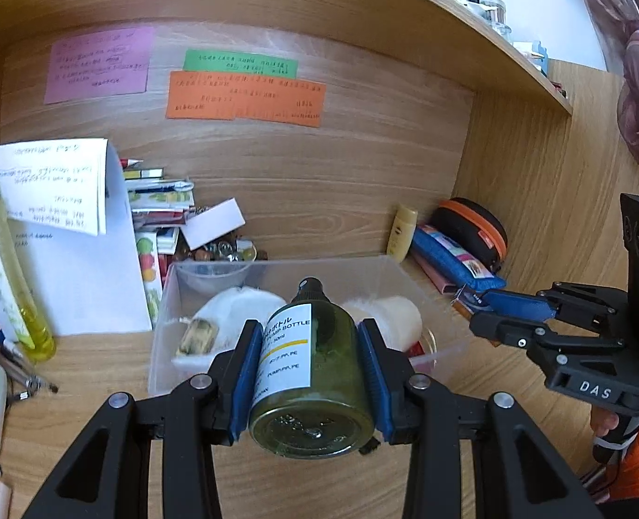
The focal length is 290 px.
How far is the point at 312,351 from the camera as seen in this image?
0.090 m

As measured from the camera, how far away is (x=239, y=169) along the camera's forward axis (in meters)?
0.362

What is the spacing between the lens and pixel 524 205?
395mm

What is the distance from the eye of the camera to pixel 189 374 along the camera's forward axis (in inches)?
7.10

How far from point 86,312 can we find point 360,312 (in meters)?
0.285

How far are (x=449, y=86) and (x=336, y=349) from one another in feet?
1.736

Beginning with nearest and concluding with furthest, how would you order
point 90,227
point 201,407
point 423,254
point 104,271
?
1. point 201,407
2. point 90,227
3. point 104,271
4. point 423,254

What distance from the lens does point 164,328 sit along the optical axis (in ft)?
0.666

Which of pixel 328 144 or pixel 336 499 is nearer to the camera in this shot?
pixel 336 499

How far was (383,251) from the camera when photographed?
21.57 inches

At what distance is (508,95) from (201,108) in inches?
19.68

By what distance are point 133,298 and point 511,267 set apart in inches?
22.39

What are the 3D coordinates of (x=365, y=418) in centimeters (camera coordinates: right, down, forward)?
(1.4, 4.8, 7.6)

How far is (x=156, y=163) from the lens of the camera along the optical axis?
30.8 centimetres

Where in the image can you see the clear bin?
(163, 327)

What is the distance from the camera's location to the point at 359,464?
192 mm

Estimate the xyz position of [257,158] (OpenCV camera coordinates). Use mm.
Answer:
(-83, -136, 366)

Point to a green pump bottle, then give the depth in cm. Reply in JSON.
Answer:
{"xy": [312, 383], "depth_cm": 7.9}

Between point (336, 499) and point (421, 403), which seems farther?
point (336, 499)
